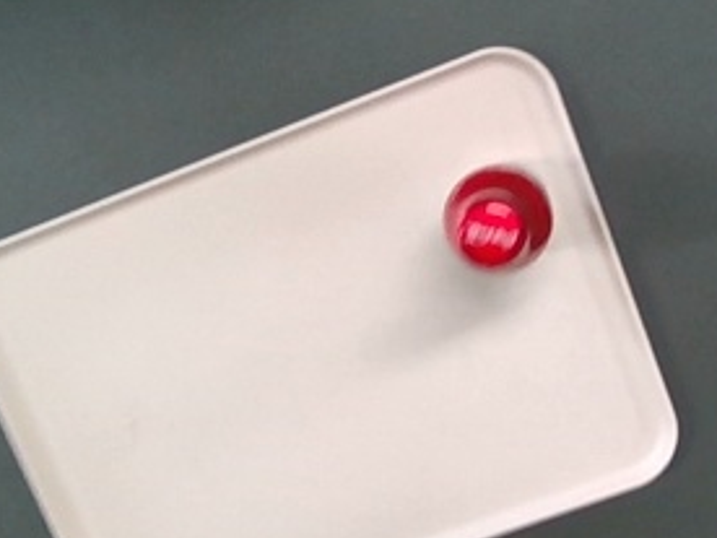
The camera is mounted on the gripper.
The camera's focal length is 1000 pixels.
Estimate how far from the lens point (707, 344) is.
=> Approximately 56.3 centimeters.
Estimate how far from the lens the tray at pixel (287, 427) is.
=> Approximately 60.9 centimeters.
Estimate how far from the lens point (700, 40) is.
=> Approximately 54.7 centimeters.
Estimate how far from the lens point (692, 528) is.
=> Approximately 57.5 centimeters.
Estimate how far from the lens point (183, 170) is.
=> Approximately 60.2 centimeters.
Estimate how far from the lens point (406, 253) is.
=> Approximately 58.6 centimeters.
